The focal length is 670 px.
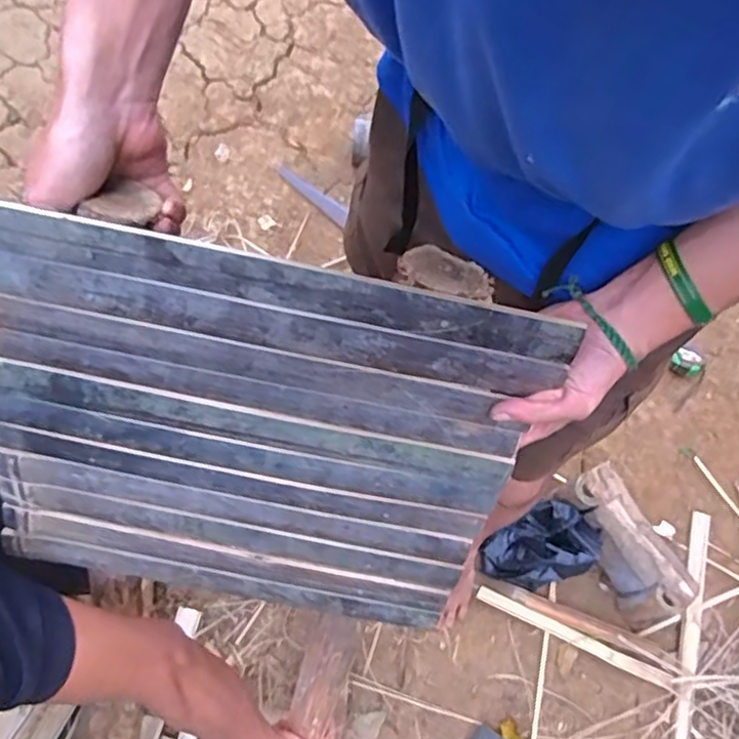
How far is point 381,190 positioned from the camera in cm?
69.9

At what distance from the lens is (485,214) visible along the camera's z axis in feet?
1.92

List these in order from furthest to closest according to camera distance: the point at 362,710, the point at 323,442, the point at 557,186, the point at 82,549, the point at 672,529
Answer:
the point at 672,529 > the point at 362,710 > the point at 82,549 > the point at 323,442 > the point at 557,186

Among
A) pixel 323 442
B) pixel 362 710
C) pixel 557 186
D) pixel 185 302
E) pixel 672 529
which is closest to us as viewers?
pixel 557 186

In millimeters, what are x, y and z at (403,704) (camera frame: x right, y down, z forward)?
(61, 602, 1142)

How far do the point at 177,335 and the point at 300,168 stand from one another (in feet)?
3.96

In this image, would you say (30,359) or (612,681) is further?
(612,681)

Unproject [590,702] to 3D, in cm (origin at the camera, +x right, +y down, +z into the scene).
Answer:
(40.8, 61.4, 117.2)

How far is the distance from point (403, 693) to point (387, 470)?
0.81m

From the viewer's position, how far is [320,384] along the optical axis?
47.7 cm

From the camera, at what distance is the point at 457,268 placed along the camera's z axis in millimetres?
464

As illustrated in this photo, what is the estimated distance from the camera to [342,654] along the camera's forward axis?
67.5cm

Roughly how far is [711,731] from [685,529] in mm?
377

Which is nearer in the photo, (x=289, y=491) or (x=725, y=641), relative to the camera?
(x=289, y=491)

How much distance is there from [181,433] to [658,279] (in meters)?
0.36

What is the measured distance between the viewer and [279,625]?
1184 millimetres

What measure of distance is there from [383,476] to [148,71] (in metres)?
0.31

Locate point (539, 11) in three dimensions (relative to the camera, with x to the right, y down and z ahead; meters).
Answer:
(0.065, -0.136, 0.273)

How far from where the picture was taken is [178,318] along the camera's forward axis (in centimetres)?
45.2

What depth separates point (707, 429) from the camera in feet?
4.70

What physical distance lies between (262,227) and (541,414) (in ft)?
3.81

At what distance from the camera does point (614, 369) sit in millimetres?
475

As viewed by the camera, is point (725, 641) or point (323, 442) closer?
point (323, 442)
